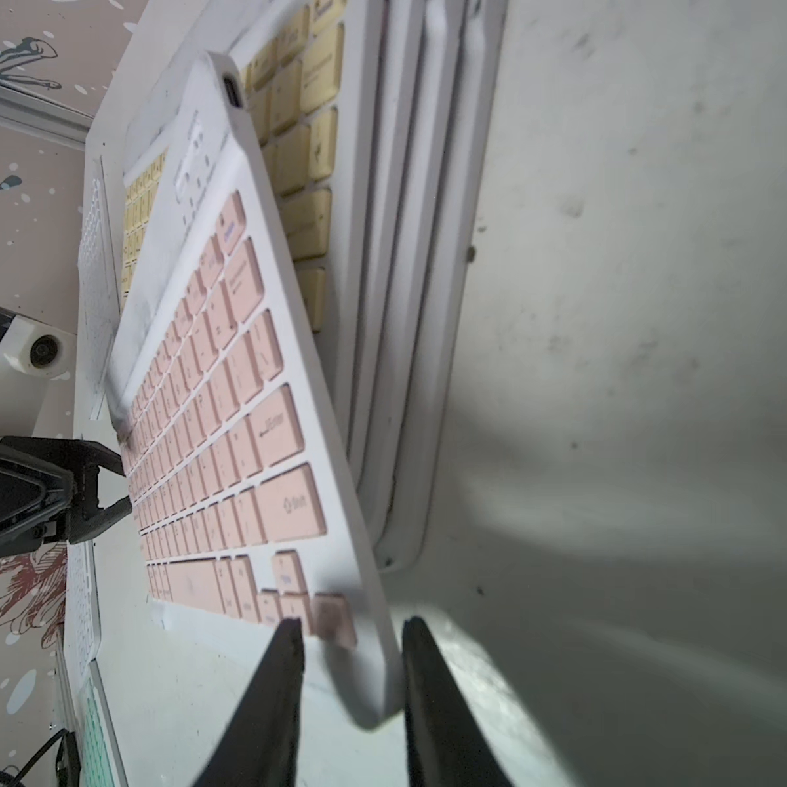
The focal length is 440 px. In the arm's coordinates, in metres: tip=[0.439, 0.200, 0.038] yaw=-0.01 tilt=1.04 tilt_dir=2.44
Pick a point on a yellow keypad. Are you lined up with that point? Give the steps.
Yellow keypad: at (302, 170)
Going straight down, the gripper lands at: (352, 641)
Offset right in the image: about -0.010 m
Offset up in the image: about 0.102 m
Image right, in the arm's axes = (cos(yaw), sin(yaw)) = (cos(-0.01), sin(-0.01)) = (1.000, -0.010)
Image up, in the arm's axes = (-sin(yaw), cos(yaw)) = (0.010, 1.000)
Move = offset right * image right + offset up * image up = -0.010 * (1.000, -0.010) + 0.102 * (0.010, 1.000) = (-0.009, 0.102) m
New position = tip + move = (0.439, 0.200) + (-0.009, 0.102) = (0.430, 0.302) m
Length of the move = sqrt((-0.009)^2 + 0.102^2) = 0.102 m
Lined up (within 0.02 m)? 0.102 >= 0.02, so no
